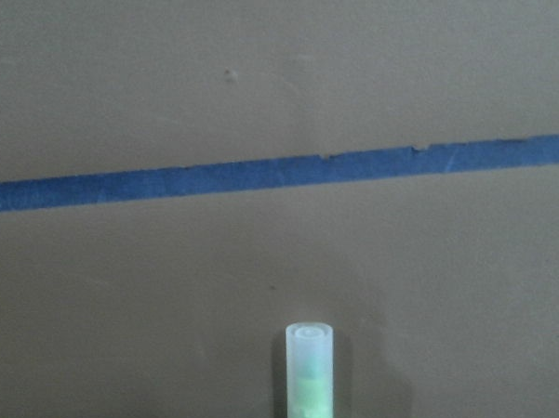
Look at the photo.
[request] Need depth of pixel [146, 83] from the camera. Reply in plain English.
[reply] Its depth is about 14.3 cm.
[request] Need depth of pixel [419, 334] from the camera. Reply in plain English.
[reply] Its depth is about 15.2 cm.
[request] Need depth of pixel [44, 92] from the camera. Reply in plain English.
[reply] Its depth is about 14.3 cm.
